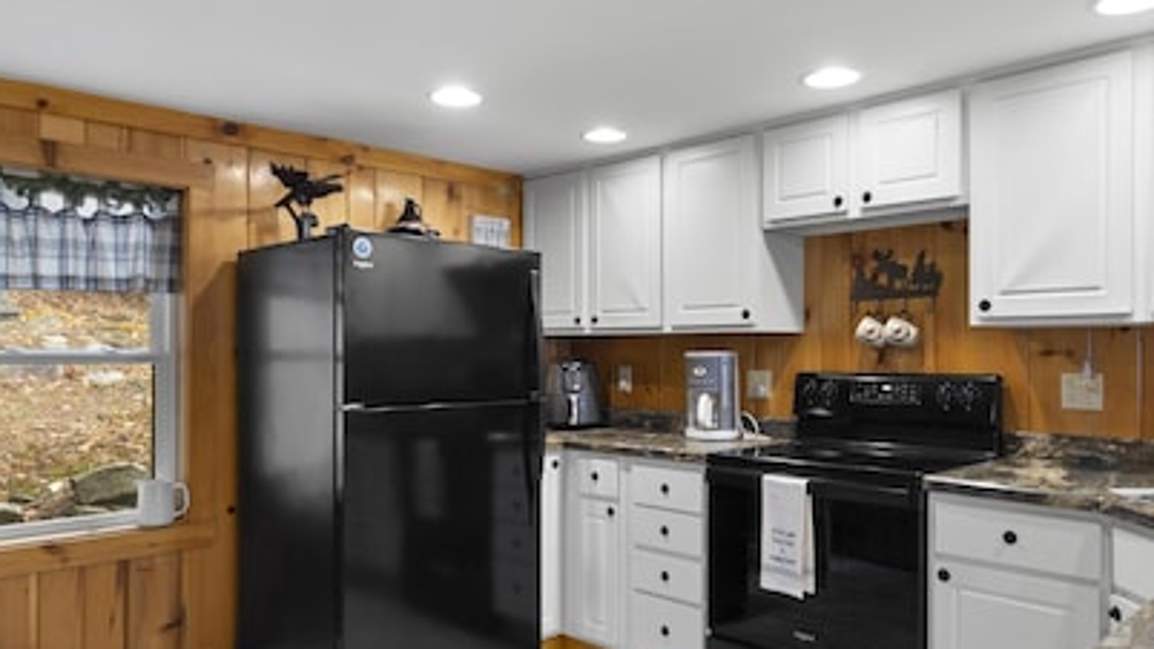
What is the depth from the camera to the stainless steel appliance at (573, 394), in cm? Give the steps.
Opposite edges: (576, 359), (576, 429)
Actual size across the view: about 32.6 cm
Size in pixels = 429 - 359 = 70 px
Focal length: about 860 px
Depth = focal length * actual size / size in pixels = 860 * 32.6 / 70 = 400.5 cm
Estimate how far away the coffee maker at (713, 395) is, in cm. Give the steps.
Opposite edges: (712, 349), (713, 440)
Actual size across the view: about 36.8 cm
Size in pixels = sqrt((713 - 712)^2 + (440 - 349)^2) = 91 px
Depth = focal length * actual size / size in pixels = 860 * 36.8 / 91 = 347.8 cm
